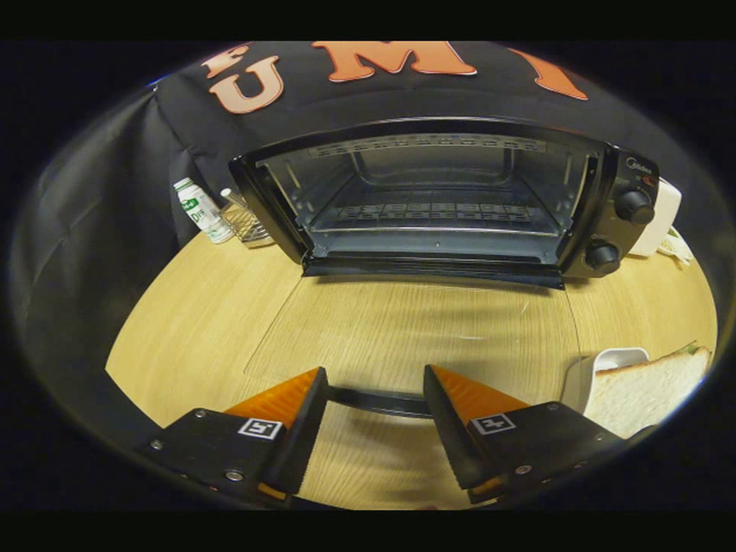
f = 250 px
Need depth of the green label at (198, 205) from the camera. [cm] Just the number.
48.0
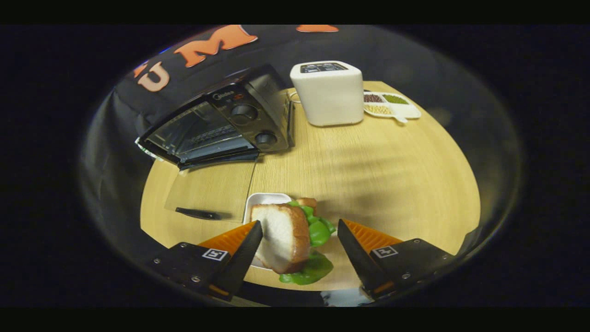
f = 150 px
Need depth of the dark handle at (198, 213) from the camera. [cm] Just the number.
24.7
